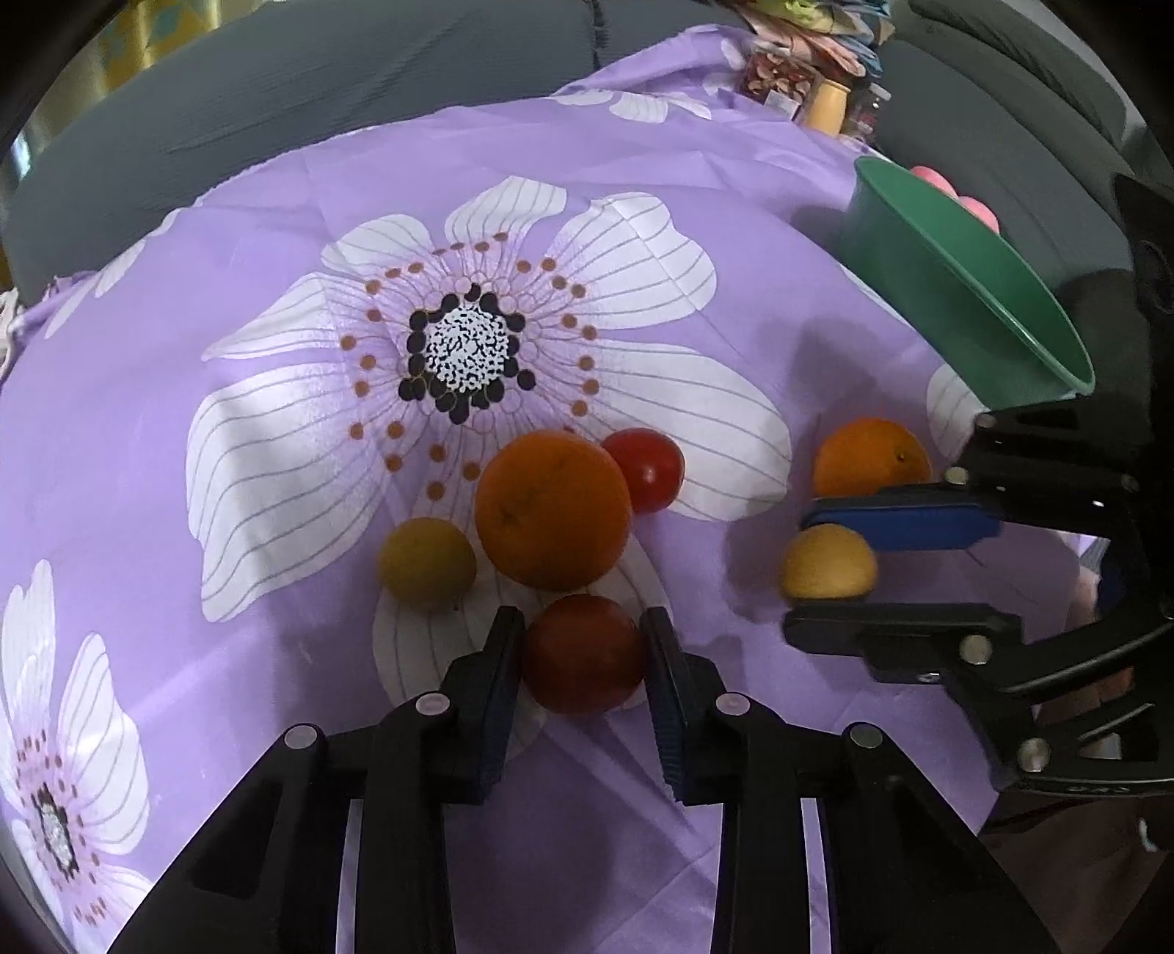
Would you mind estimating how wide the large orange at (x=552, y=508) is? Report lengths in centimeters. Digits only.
3.9
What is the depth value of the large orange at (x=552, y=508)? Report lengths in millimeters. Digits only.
106
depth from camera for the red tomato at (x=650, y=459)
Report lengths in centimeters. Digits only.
13.2
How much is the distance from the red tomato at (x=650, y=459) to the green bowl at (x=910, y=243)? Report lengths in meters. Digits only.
0.176
